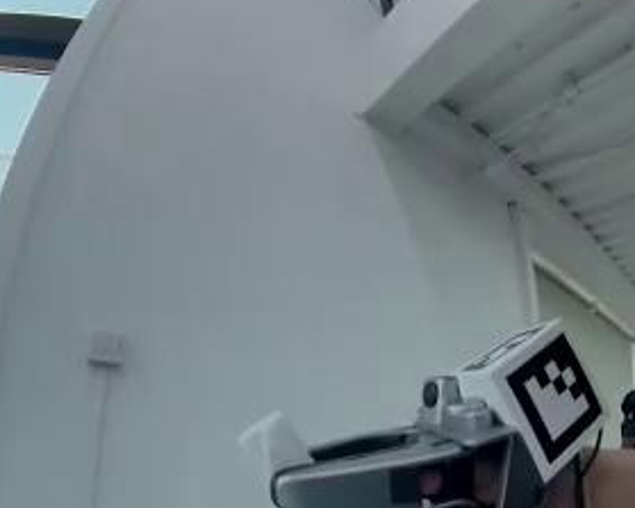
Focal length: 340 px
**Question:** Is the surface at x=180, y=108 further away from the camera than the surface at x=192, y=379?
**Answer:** yes

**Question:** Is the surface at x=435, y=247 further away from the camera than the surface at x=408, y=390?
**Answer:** yes

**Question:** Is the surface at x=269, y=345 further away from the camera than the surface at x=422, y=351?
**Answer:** no

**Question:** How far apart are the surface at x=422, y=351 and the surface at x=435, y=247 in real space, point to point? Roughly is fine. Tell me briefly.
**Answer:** Just about 50 cm.

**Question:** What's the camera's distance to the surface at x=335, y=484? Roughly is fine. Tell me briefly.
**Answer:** 15 cm from the camera.

